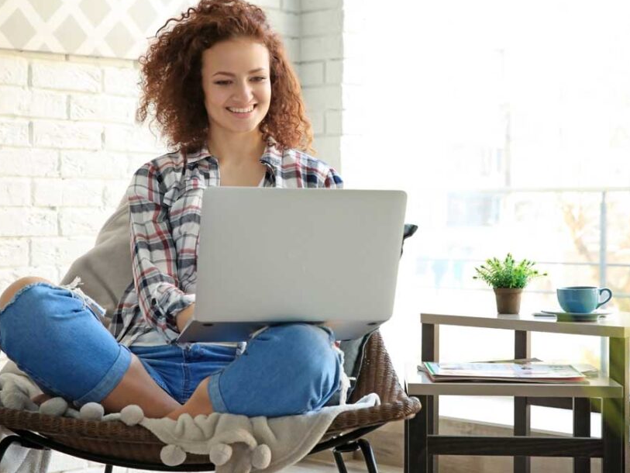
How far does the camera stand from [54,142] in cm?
285

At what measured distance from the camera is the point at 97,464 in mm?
2968

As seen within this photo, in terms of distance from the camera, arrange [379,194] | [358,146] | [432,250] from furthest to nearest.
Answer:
[432,250] > [358,146] > [379,194]

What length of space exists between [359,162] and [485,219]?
2.49 metres

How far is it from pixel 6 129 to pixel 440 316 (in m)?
1.27

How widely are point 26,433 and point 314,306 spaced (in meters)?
0.53

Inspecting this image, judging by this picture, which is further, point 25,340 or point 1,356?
point 1,356

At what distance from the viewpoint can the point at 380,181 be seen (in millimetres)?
3491

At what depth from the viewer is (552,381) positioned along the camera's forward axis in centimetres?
204

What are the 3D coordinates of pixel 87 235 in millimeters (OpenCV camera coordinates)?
(-662, -3, 2947)

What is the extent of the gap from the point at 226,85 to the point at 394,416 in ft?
2.60

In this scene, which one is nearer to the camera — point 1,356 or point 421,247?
point 1,356

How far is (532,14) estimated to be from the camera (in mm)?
5398

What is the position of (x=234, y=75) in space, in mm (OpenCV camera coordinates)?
(-164, -327, 2049)

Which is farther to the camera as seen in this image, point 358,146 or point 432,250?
point 432,250

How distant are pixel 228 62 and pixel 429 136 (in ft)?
5.96

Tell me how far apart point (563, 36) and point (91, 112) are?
331 centimetres

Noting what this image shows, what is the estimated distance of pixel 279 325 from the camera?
1.60m

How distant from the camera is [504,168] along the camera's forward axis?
19.7 feet

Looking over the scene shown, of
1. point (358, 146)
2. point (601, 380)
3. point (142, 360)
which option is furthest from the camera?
point (358, 146)

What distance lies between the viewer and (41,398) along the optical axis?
1739 mm

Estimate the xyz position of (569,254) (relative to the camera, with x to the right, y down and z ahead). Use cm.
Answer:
(155, 11, 612)

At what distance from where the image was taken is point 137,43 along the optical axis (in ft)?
9.85
